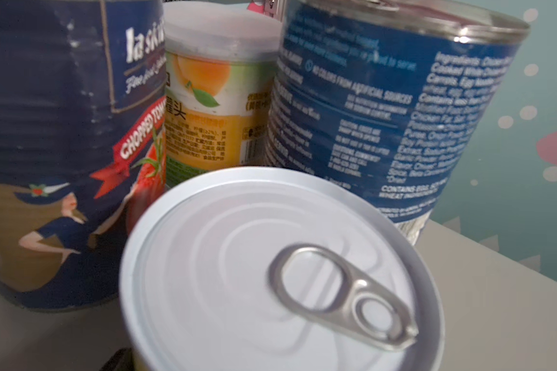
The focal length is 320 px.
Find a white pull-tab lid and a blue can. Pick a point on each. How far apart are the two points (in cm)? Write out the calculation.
White pull-tab lid: at (217, 32), depth ~ 14.8 cm
Blue can: at (394, 62), depth ~ 9.3 cm
Difference in the image plane ~ 6.6 cm
Depth difference = 14.8 - 9.3 = 5.5 cm
Total distance = sqrt(difference in the image plane**2 + depth difference**2) = sqrt(6.6**2 + 5.5**2) = 8.6 cm
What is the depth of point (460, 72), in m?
0.094
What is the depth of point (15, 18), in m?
0.073
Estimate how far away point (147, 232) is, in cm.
7.8
